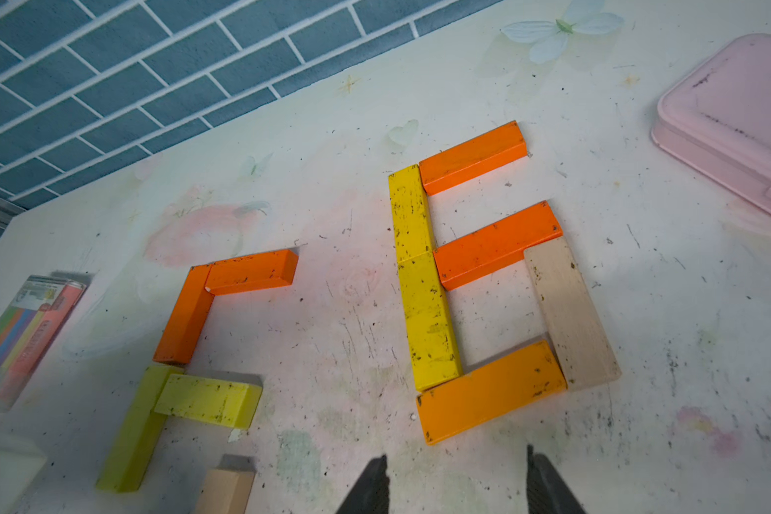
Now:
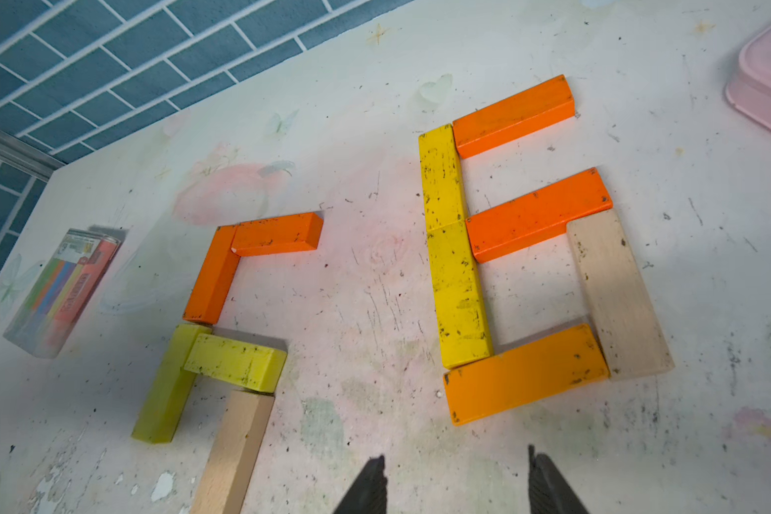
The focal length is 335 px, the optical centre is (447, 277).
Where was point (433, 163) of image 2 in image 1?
[402, 200]
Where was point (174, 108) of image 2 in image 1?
[146, 153]
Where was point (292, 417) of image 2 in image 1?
[267, 452]
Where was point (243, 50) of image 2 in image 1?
[217, 98]
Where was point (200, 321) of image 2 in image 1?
[171, 361]
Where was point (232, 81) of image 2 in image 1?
[206, 127]
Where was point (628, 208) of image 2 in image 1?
[577, 235]
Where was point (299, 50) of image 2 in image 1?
[273, 98]
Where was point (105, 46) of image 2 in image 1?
[76, 95]
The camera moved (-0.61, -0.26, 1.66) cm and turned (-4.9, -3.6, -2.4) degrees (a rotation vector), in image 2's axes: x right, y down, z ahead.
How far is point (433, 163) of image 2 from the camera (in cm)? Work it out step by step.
Match in image 1: (402, 200)
Lens distortion: small, but non-square pixels can throw off triangulation
Estimated depth ≈ 26.2 cm
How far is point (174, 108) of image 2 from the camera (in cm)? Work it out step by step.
Match in image 1: (146, 153)
Lens distortion: small, but non-square pixels can throw off triangulation
Estimated depth ≈ 52.8 cm
